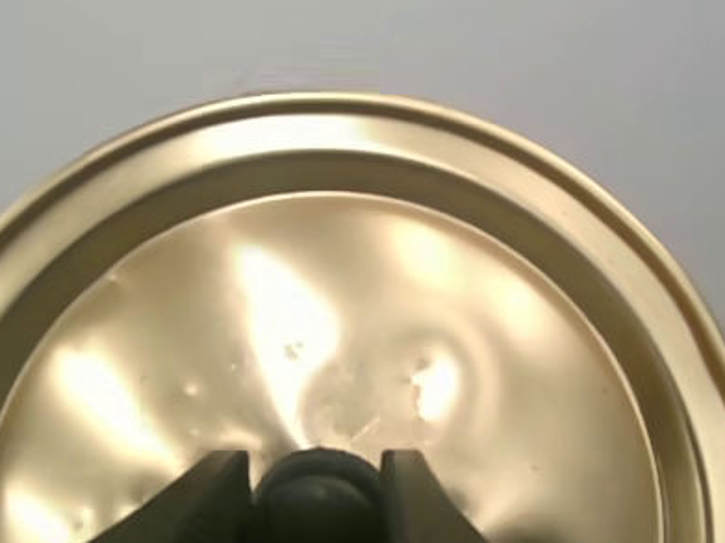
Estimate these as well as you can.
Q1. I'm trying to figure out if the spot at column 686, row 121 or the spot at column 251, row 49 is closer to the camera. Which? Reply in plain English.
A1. The spot at column 251, row 49 is in front.

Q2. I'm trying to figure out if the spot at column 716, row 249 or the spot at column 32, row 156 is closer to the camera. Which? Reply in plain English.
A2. The spot at column 32, row 156 is in front.

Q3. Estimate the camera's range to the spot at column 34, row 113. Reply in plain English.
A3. I'd estimate 31.1cm.

